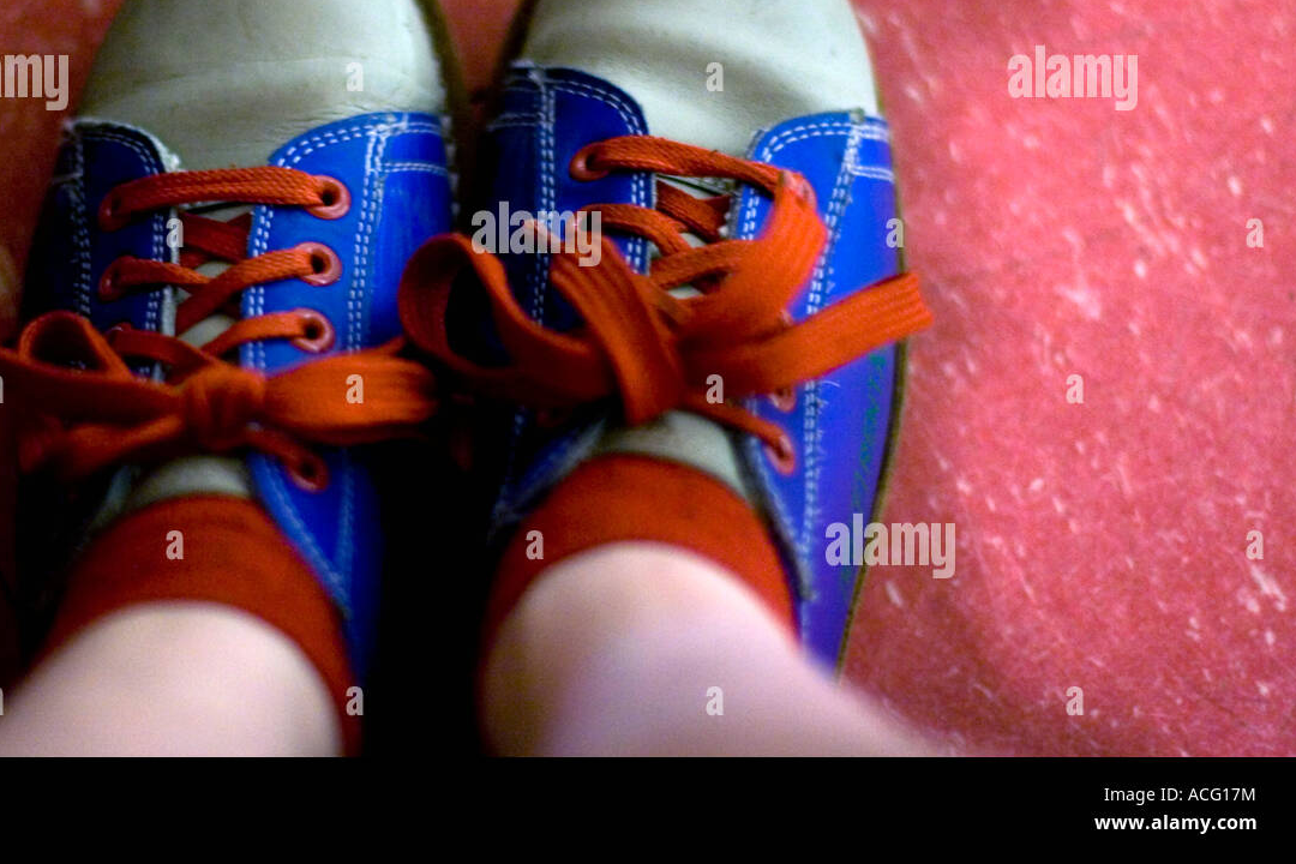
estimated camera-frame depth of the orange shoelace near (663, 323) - 38 cm.
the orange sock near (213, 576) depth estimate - 36 cm.
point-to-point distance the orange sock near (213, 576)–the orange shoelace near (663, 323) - 12 cm.
